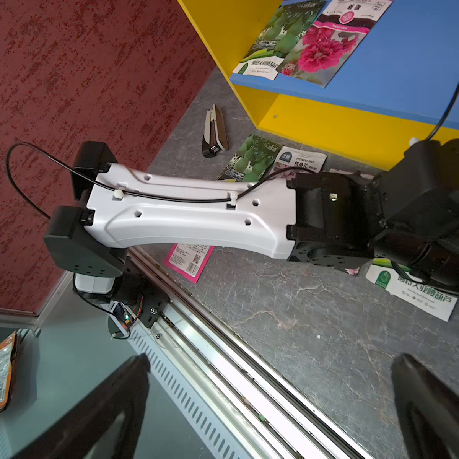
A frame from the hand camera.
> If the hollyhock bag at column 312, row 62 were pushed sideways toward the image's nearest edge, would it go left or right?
Right.
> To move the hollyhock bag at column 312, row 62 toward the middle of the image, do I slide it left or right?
Left.
